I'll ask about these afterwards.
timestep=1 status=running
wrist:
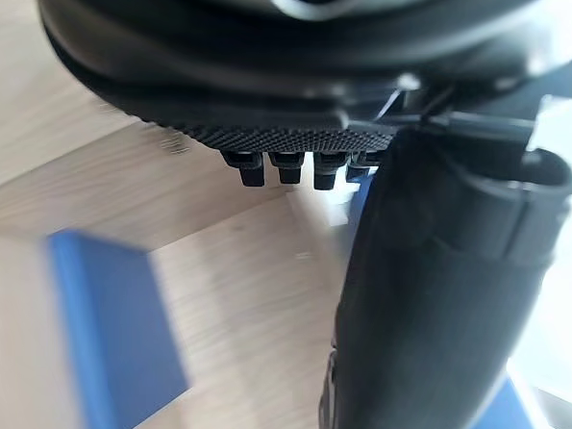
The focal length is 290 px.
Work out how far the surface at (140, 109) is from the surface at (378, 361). 7.1 cm.
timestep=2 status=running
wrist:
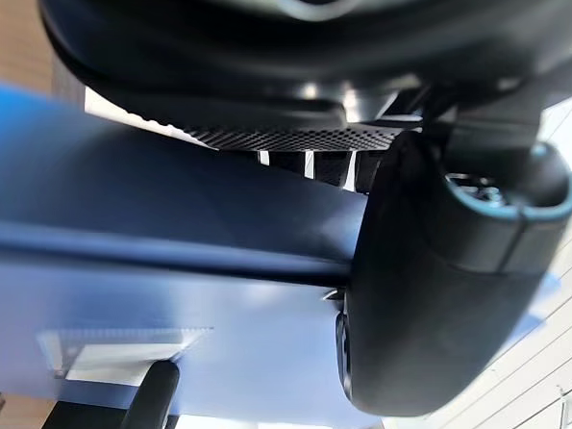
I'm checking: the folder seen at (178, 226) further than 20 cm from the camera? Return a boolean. False
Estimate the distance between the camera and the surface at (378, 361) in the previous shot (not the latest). 5.9 cm.
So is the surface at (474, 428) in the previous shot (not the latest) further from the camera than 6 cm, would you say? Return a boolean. True
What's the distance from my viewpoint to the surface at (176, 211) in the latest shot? 8.7 cm.
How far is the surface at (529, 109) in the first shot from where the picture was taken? 4.3 cm.
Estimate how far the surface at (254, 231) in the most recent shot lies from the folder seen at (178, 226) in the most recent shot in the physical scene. 2.1 cm.
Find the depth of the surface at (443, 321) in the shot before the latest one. 5.0 cm.
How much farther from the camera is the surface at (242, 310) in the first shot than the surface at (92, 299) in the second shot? 49.0 cm.
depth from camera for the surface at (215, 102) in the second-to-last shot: 5.3 cm.
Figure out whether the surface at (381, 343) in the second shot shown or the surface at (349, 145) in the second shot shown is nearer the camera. The surface at (381, 343) in the second shot shown.
